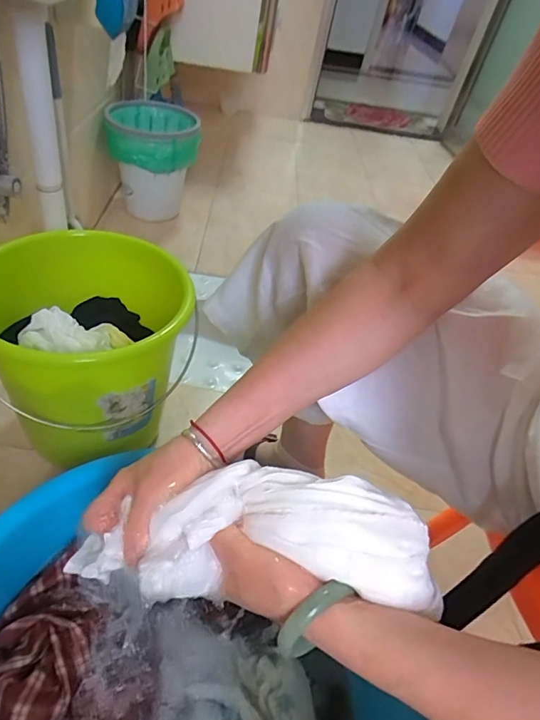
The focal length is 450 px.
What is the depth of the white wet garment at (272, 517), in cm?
35.0
